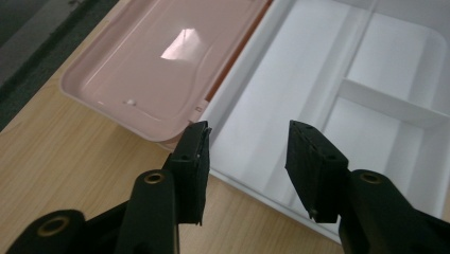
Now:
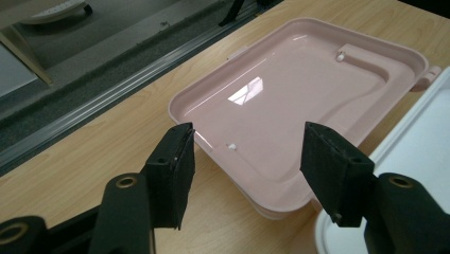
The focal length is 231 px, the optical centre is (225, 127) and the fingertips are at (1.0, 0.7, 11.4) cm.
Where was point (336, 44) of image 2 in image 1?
out of view
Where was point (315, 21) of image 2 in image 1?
out of view
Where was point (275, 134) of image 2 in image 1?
[169, 79]
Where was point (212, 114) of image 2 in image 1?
[110, 79]
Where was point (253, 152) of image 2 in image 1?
[151, 101]
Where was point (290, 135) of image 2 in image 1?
[182, 75]
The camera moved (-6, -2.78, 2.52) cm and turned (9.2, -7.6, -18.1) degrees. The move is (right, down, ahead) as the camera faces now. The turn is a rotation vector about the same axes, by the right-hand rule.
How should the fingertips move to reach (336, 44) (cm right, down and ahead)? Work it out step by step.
In image 1: out of view, so can't triangulate
Depth ≈ 26.8 cm
Right of the camera ≈ 13.1 cm
Down from the camera ≈ -9.7 cm
From the fingertips = (right, down, depth) - fingertips = (13.1, -9.7, 26.8) - (1.0, 0.7, 11.4) = (12.1, -10.4, 15.4) cm
Between the fingers? no
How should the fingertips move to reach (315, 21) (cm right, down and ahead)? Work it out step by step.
In image 1: out of view, so can't triangulate
Depth ≈ 28.2 cm
Right of the camera = (x - centre x) · depth / focal length = (315 - 225) · 28.2 / 231 = 11.0 cm
Down from the camera = (y - centre y) · depth / focal length = (21 - 127) · 28.2 / 231 = -12.9 cm
From the fingertips = (right, down, depth) - fingertips = (11.0, -12.9, 28.2) - (1.0, 0.7, 11.4) = (10.0, -13.6, 16.8) cm
Between the fingers? no
